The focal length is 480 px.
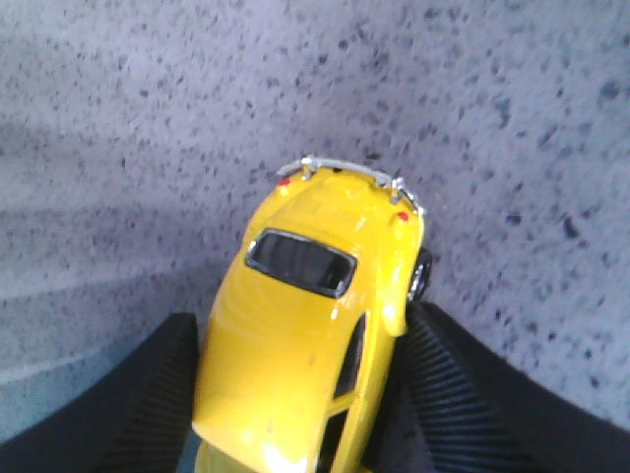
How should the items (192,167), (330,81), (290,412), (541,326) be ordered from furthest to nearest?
(192,167) → (330,81) → (541,326) → (290,412)

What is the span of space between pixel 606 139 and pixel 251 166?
0.097 metres

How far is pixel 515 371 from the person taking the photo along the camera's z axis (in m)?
0.083

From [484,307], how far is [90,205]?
0.155 m

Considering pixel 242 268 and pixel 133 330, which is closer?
pixel 242 268

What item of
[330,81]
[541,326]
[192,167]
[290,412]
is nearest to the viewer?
[290,412]

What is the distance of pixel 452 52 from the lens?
12.2 cm

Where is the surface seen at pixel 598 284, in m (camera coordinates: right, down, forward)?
(0.064, 0.016, 0.111)

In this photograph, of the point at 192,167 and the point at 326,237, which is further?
the point at 192,167

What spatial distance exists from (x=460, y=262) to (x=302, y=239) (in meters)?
0.045

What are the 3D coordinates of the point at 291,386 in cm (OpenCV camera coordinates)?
(-0.5, 3.4, 9.7)

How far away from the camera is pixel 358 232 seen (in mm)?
104

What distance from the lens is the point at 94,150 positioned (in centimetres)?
19.4

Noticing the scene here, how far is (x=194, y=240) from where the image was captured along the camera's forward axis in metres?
0.170

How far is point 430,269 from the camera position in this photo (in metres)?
0.125

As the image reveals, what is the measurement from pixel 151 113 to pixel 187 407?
11.3cm

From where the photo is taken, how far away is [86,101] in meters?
0.196

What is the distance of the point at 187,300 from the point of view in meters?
0.173

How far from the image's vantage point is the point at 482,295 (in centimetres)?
12.2

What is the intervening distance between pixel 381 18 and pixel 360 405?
97 mm

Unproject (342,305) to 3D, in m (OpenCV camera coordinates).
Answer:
(0.005, 0.019, 0.099)

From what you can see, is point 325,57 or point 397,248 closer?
point 397,248

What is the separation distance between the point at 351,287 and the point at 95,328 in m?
0.139
